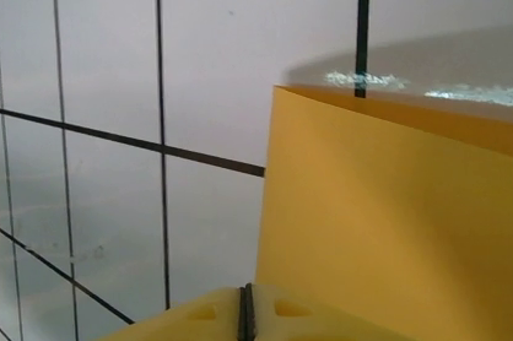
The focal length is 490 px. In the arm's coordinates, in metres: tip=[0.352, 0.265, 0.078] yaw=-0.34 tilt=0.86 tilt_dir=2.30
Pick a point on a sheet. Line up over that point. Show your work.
Sheet: pixel (409, 238)
Going straight down, the gripper lands at: (398, 240)
Offset right in the picture ≈ 0.003 m
Offset up in the picture ≈ 0.001 m
Picture right, in the arm's axes = (cos(yaw), sin(yaw)) = (cos(-0.34), sin(-0.34)) = (0.943, -0.333)
Picture up, in the arm's axes = (-sin(yaw), cos(yaw)) = (0.333, 0.943)
Move = offset right × picture right + offset up × picture up = 0.003 × (0.943, -0.333) + 0.001 × (0.333, 0.943) = (0.003, 0.000) m
Target = tip + move = (0.352, 0.265) + (0.003, 0.000) = (0.355, 0.265) m
Length of the move = √(0.003² + 0.000²) = 0.003 m
Lined up already (within 0.02 m)? 0.003 < 0.02, so yes
